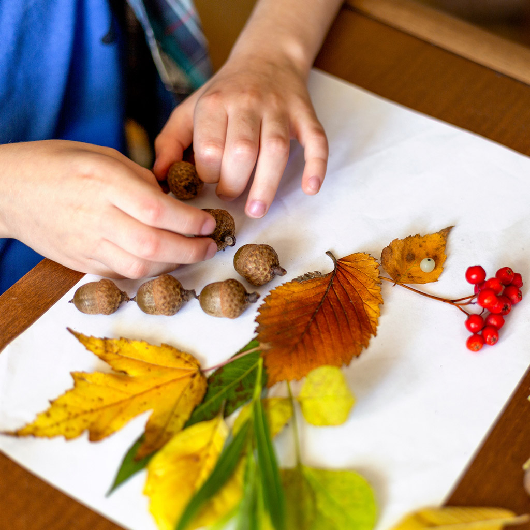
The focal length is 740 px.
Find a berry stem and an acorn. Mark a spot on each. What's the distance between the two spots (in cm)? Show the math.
Berry stem: at (434, 296), depth ≈ 30.9 cm
Acorn: at (162, 295), depth ≈ 29.8 cm
Offset across the image ≈ 11.2 cm
Depth offset = 30.9 - 29.8 = 1.1 cm
Distance = sqrt(offset across the image^2 + depth offset^2) = sqrt(11.2^2 + 1.1^2) = 11.3 cm
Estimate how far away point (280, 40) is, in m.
0.384
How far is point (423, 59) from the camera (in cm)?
39.8
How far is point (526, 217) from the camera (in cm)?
33.5
